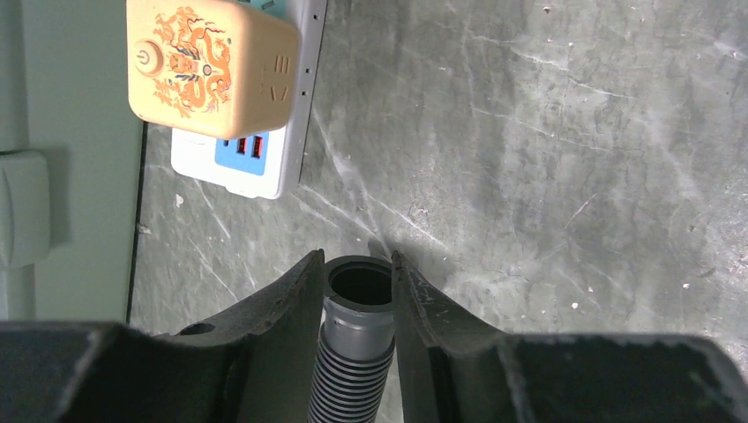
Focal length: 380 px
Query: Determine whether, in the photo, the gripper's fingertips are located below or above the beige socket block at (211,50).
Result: below
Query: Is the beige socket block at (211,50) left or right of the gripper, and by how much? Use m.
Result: left: 0.062 m
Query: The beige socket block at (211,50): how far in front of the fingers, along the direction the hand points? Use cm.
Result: 7.0 cm
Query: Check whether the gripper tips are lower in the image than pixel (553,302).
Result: no
